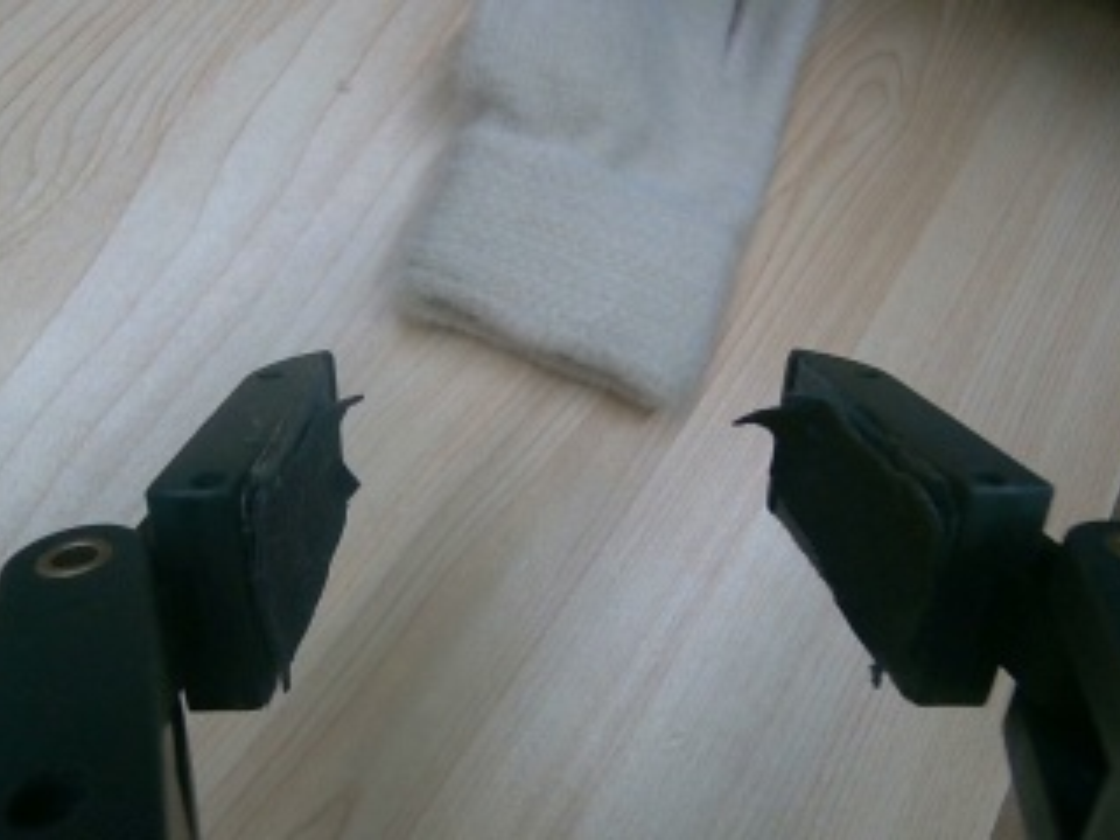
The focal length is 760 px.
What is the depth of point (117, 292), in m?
0.17
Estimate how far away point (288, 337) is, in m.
0.18
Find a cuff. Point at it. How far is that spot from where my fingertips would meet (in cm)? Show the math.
Where the fingertips would meet: pixel (541, 387), depth ≈ 10.8 cm
Cuff: pixel (561, 278), depth ≈ 19.1 cm
Forward = object depth - fingertip depth = 19.1 - 10.8 = 8.3 cm
Right of the fingertips ≈ 0.9 cm
Down from the fingertips ≈ -3.1 cm
Straight-line distance = √(forward² + right² + down²) = √(8.3² + 0.9² + (-3.1)²) = 8.9 cm
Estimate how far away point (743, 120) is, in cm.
22.2
